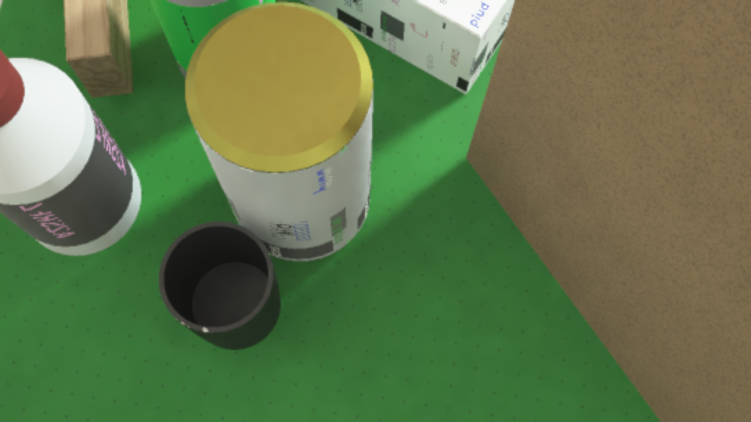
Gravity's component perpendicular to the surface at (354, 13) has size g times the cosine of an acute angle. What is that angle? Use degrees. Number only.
90
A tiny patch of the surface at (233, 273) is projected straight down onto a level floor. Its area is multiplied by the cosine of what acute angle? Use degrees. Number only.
0
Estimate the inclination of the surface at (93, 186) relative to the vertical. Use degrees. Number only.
0
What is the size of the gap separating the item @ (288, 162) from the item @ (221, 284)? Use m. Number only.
0.005
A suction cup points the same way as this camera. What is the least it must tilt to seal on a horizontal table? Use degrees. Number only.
19
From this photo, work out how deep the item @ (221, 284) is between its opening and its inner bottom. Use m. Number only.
0.050
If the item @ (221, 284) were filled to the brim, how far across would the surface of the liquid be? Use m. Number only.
0.042
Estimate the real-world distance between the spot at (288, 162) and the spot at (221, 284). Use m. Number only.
0.122
